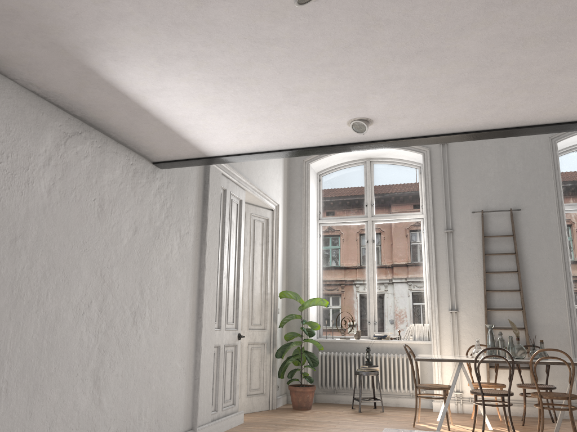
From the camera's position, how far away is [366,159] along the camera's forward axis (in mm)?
8414

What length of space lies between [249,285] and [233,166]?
1.75 meters

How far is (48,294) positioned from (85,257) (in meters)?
0.40

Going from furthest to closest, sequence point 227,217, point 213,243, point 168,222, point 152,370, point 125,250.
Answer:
point 227,217 → point 213,243 → point 168,222 → point 152,370 → point 125,250

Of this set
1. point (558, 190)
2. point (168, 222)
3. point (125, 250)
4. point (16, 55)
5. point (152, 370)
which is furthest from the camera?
point (558, 190)

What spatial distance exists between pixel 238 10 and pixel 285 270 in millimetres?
5841

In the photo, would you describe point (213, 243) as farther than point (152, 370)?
Yes

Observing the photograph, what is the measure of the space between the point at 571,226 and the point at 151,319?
6195 mm

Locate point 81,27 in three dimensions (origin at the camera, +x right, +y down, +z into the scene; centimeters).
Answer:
(-99, -92, 239)

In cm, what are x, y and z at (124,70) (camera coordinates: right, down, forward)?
(-91, -83, 278)

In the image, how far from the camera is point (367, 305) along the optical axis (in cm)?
792

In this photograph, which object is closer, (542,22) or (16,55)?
(542,22)

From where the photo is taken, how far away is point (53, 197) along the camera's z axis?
3175mm

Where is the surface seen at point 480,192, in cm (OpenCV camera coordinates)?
(282, -41, 731)

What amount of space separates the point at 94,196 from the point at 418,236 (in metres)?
5.58

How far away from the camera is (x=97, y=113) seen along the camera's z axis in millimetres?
3341

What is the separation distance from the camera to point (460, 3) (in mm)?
2179

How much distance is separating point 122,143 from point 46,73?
107 cm

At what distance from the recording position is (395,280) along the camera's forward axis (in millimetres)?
7896

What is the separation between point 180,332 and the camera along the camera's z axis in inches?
182

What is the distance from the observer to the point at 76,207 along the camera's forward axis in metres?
3.38

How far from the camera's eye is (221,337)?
5.49 m

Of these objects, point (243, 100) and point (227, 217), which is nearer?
point (243, 100)
